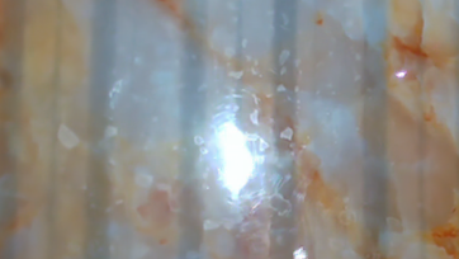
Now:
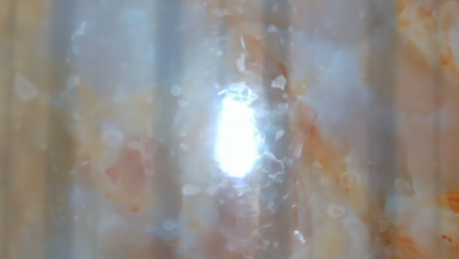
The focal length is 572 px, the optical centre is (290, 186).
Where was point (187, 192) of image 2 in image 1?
[207, 227]
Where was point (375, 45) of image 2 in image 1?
[369, 102]
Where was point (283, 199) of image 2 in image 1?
[290, 234]
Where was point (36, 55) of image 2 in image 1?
[78, 108]
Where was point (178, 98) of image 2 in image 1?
[200, 146]
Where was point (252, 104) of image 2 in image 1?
[264, 152]
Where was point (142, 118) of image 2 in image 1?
[169, 163]
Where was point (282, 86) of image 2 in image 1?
[289, 137]
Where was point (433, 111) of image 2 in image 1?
[418, 159]
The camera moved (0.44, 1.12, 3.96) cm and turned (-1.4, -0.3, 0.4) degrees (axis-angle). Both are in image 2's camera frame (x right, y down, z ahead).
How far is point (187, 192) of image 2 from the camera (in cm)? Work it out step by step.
Same point in image 1: (207, 227)
Lens distortion: small
Corrected for the turn = (207, 227) rotated by (1.4, 0.3, -0.4) degrees = (210, 214)
Shift in x = 210 - 187 = 23 px
Pixels from centre = 210 - 290 = -80 px
Depth = (focal length * move right - pixels from centre * move ahead) / shift = (572 * 0.44 - (-80) * 3.96) / 23 = (251.68 - (-316.8)) / 23 = 568.48 / 23 = 24.7 cm
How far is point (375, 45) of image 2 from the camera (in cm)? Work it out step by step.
Same point in image 1: (369, 102)
Lens distortion: small
Corrected for the turn = (369, 102) rotated by (1.4, 0.3, -0.4) degrees = (372, 87)
Shift in y = 87 - 45 = 42 px
Pixels from centre = 87 - 186 = -99 px
Depth = (focal length * move down - pixels from centre * move ahead) / shift = (572 * 1.12 - (-99) * 3.96) / 42 = (640.64 - (-392.04)) / 42 = 1032.68 / 42 = 24.6 cm
